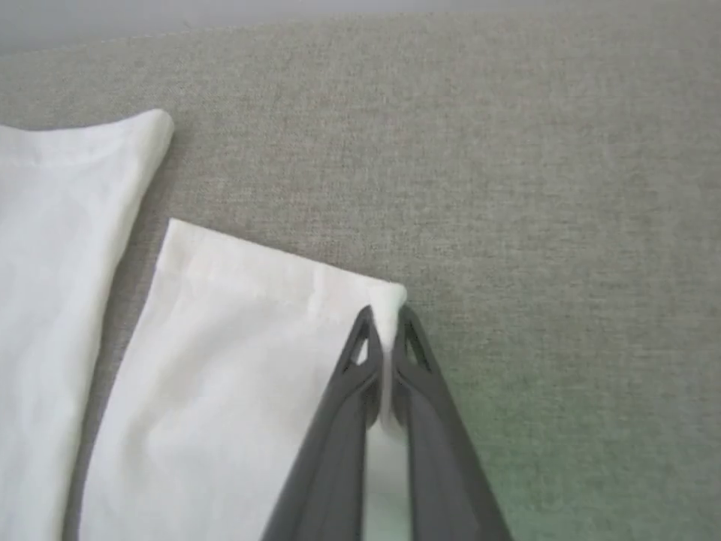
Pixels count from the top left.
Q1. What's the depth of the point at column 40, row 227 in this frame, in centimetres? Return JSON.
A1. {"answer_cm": 15.1}

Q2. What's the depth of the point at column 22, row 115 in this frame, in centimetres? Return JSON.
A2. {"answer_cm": 17.7}

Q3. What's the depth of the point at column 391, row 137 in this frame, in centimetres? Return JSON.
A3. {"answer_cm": 14.1}

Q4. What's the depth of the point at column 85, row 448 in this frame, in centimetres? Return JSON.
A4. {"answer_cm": 12.5}

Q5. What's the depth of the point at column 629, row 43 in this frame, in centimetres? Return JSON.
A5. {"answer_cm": 14.1}

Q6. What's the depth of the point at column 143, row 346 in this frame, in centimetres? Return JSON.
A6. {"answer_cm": 12.7}

